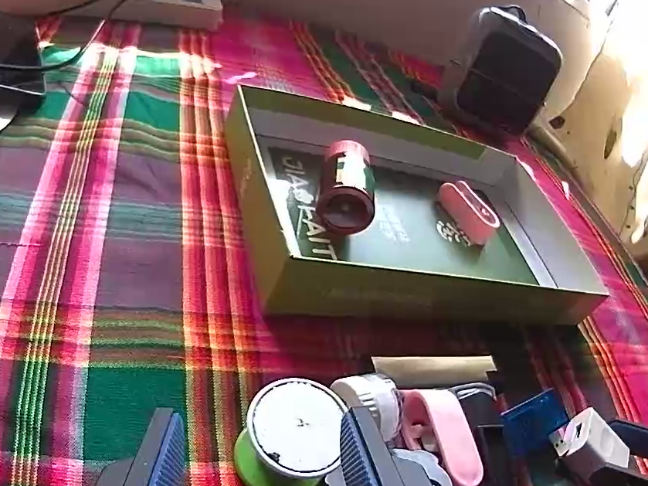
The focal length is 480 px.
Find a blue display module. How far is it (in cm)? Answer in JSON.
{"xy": [534, 423], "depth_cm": 19.6}
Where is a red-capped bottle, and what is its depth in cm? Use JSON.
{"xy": [347, 183], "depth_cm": 23.5}
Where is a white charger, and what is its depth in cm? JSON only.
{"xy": [588, 442], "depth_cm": 18.9}
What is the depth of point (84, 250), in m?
0.201
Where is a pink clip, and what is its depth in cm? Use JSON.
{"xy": [469, 214], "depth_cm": 29.3}
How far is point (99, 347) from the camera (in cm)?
17.4
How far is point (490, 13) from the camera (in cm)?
37.6
